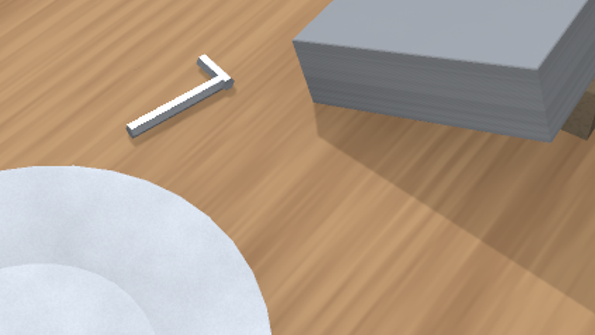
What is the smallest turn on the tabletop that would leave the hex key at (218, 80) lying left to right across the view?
around 39°
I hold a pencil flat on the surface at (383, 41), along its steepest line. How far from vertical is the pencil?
around 71°
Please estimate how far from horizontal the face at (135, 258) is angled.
around 24°
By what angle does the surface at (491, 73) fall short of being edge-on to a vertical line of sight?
around 0°
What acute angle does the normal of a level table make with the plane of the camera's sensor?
around 49°
